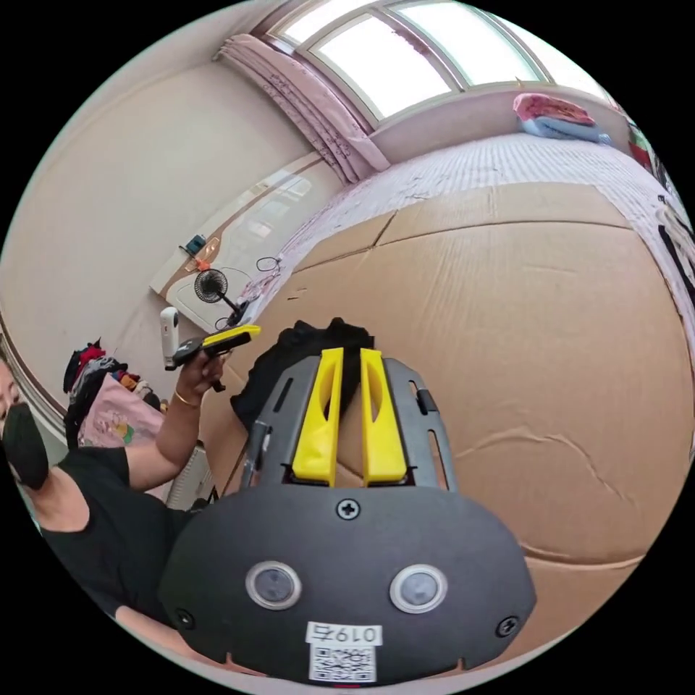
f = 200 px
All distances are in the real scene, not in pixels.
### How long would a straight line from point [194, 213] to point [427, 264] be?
1702 mm

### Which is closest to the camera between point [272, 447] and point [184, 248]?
point [272, 447]

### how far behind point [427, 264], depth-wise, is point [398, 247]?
98 mm

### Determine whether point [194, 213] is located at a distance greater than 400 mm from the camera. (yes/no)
yes

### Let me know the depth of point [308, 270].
753 mm

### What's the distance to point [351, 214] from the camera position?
1016 mm

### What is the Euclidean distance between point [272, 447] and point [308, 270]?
787 mm

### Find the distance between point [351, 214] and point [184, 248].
1131 mm

